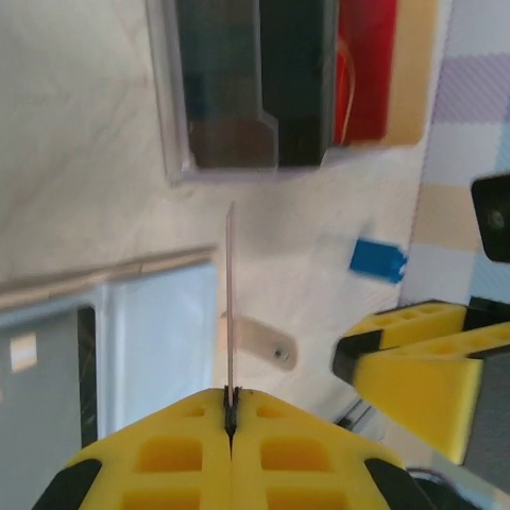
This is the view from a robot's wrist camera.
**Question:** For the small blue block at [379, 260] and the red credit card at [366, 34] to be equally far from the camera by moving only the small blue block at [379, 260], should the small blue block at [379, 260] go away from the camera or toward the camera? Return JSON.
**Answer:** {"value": "toward the camera"}

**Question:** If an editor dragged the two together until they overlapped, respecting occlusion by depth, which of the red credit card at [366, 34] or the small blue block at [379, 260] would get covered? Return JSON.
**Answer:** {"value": "the small blue block"}

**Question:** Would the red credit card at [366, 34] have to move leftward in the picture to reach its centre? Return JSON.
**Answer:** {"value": "yes"}

